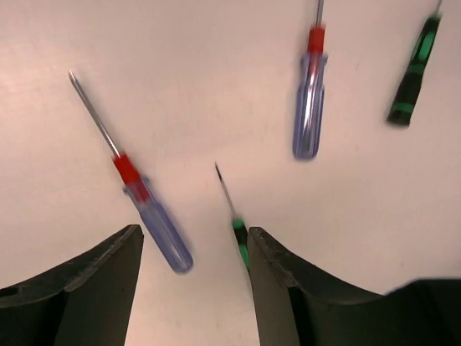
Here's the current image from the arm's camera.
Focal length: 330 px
1. Turn the image a quarter turn anticlockwise: which of the green-banded screwdriver at x=238, y=224 or the blue-handled screwdriver at x=310, y=95 is then nearer the right-hand edge?
the green-banded screwdriver
2. After turning this image 90 degrees to the left, is the green-and-black screwdriver at x=402, y=111 in the top or bottom half?
top
3. Which border of the frame, left or right, lies furthest from the blue-handled screwdriver at x=310, y=95?
left
4. If the blue-handled screwdriver at x=310, y=95 tows the green-banded screwdriver at x=238, y=224 behind it, which way is the pair heading in the image, right or left?
right
5. If you index the photo as a matrix with rows counted from the top, does the green-banded screwdriver at x=238, y=224 sit in a later row than the blue-handled screwdriver at x=310, y=95?
yes
6. After a horizontal mirror of the image, is the green-banded screwdriver at x=238, y=224 found to the left or right of the green-and-black screwdriver at x=402, y=111?
right
